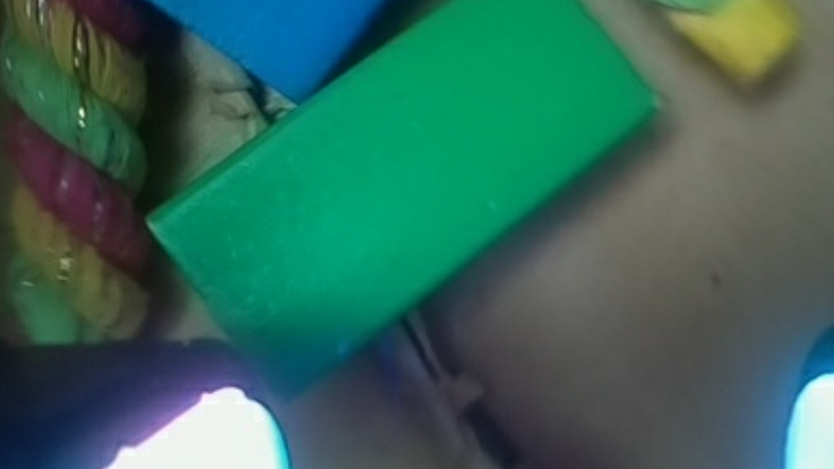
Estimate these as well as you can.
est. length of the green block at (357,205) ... 7 cm.
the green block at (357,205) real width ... 3 cm.
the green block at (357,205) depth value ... 10 cm.
